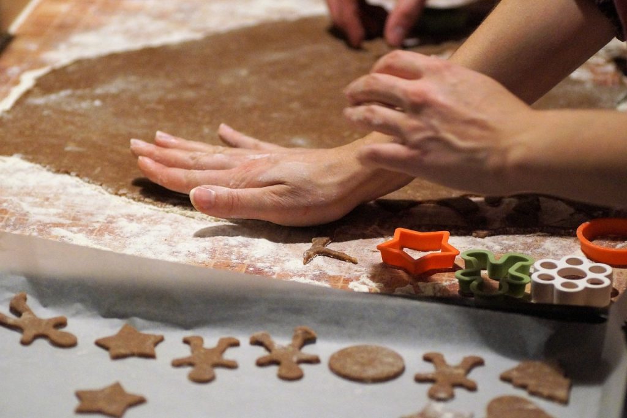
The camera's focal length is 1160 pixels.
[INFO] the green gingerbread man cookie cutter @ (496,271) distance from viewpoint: 712 millimetres.
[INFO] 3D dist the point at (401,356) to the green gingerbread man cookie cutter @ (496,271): 104 millimetres.
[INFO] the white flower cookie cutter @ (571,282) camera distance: 679 millimetres.
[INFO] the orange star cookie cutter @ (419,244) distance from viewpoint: 752 millimetres.
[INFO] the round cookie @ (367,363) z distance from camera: 634 millimetres.
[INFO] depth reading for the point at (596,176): 602 millimetres.
